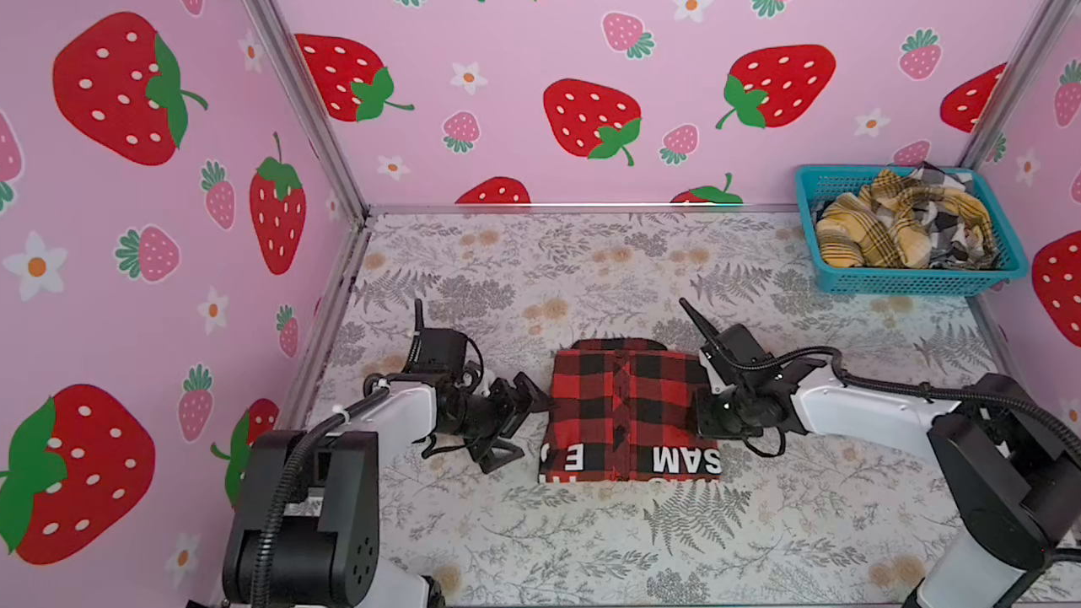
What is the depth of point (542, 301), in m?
1.09
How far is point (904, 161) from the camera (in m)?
1.19
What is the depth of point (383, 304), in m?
1.09
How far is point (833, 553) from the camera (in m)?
0.83
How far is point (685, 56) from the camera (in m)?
1.02
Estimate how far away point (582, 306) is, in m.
1.09
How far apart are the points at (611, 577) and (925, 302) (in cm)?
71.2
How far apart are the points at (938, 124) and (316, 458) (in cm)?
112.1
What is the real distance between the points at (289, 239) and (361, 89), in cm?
28.2
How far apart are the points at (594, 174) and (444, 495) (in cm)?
63.9
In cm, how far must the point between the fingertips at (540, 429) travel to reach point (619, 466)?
13.2
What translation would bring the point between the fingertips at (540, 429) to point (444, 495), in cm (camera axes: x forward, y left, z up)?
-2.5, 13.3, -8.7
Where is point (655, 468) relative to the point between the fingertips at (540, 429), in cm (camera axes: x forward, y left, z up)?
-4.8, -16.7, -4.1
